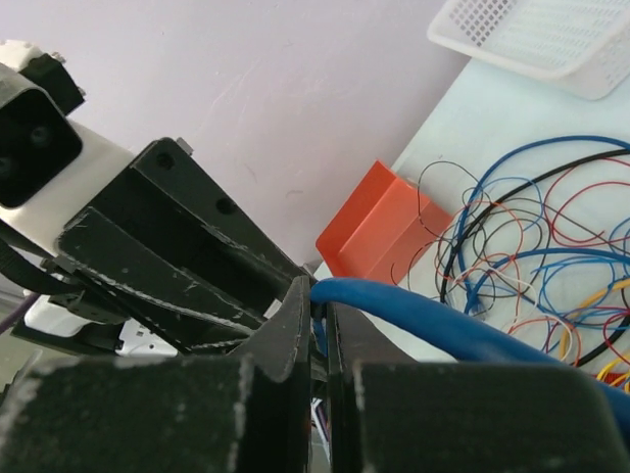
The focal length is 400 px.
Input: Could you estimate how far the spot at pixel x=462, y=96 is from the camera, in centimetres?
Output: The spot at pixel x=462, y=96 sits about 69.0 centimetres away.
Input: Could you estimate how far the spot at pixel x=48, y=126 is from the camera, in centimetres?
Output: The spot at pixel x=48, y=126 sits about 16.5 centimetres away.
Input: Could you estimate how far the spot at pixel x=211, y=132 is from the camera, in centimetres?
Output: The spot at pixel x=211, y=132 sits about 68.9 centimetres away.
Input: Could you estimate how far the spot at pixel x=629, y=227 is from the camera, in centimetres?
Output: The spot at pixel x=629, y=227 sits about 38.9 centimetres away.
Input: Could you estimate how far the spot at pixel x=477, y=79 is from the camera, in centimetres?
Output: The spot at pixel x=477, y=79 sits about 67.5 centimetres away.
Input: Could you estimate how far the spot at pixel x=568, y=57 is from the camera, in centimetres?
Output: The spot at pixel x=568, y=57 sits about 53.9 centimetres away.
